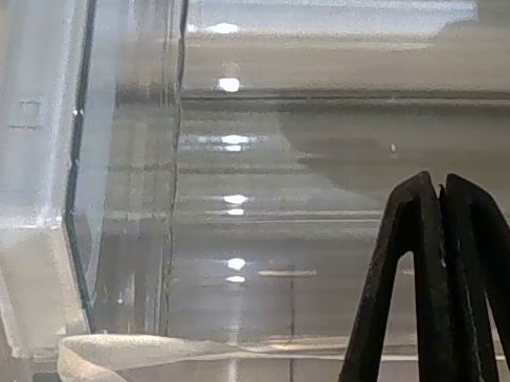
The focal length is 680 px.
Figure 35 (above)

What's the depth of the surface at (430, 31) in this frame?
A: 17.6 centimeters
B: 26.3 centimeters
B
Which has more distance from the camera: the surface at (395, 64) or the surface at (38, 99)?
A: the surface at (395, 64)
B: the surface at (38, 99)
A
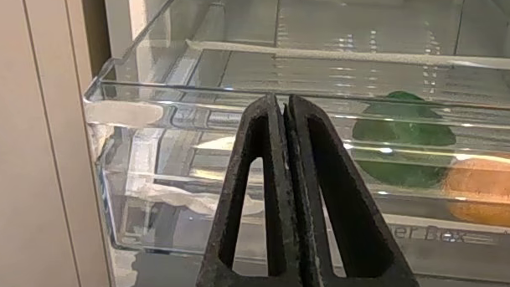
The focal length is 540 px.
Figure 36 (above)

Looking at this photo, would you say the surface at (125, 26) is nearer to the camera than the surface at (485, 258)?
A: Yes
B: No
B
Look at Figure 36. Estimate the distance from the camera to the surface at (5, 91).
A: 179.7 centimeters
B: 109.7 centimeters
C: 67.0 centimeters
C
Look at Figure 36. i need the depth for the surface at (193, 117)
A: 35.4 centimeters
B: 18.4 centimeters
A
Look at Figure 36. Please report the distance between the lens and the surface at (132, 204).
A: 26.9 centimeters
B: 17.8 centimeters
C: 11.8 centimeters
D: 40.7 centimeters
D
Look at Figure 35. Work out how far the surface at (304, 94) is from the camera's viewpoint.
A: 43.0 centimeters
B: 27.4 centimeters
B
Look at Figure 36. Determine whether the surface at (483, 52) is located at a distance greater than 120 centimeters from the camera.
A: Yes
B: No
B
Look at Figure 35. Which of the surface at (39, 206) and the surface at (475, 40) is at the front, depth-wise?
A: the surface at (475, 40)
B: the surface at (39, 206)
B
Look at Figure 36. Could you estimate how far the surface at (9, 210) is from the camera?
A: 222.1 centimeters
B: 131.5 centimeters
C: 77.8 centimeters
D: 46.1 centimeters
C
